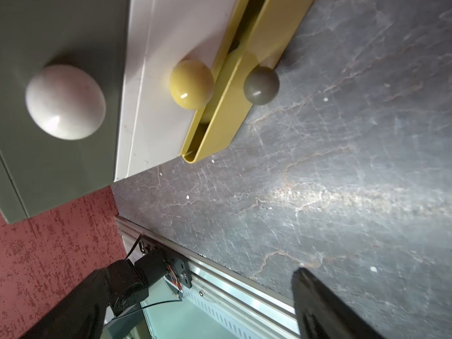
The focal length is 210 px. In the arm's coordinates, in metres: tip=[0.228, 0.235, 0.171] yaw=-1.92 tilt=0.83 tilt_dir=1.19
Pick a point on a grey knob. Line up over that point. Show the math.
Grey knob: at (263, 84)
Spot straight below the gripper: (326, 170)
Offset right in the image ≈ -0.047 m
Offset up in the image ≈ 0.069 m
Image right, in the arm's axes = (cos(yaw), sin(yaw)) = (cos(-1.92), sin(-1.92)) = (-0.342, -0.940)
Image up, in the arm's axes = (-sin(yaw), cos(yaw)) = (0.940, -0.342)
Move = offset right × image right + offset up × image up = -0.047 × (-0.342, -0.940) + 0.069 × (0.940, -0.342) = (0.081, 0.021) m
Goal = tip + move = (0.228, 0.235) + (0.081, 0.021) = (0.309, 0.256) m
Length of the move = √(0.081² + 0.021²) = 0.084 m
Lined up before the move (within 0.02 m)? 0.084 ≥ 0.02, so no
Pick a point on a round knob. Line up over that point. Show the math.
Round knob: at (65, 100)
Spot straight below the gripper: (326, 170)
Offset right in the image ≈ -0.049 m
Offset up in the image ≈ 0.073 m
Image right, in the arm's axes = (cos(yaw), sin(yaw)) = (cos(-1.92), sin(-1.92)) = (-0.342, -0.940)
Image up, in the arm's axes = (-sin(yaw), cos(yaw)) = (0.940, -0.342)
Move = offset right × image right + offset up × image up = -0.049 × (-0.342, -0.940) + 0.073 × (0.940, -0.342) = (0.085, 0.021) m
Goal = tip + move = (0.228, 0.235) + (0.085, 0.021) = (0.313, 0.256) m
Length of the move = √(0.085² + 0.021²) = 0.088 m
Lined up before the move (within 0.02 m)? 0.088 ≥ 0.02, so no
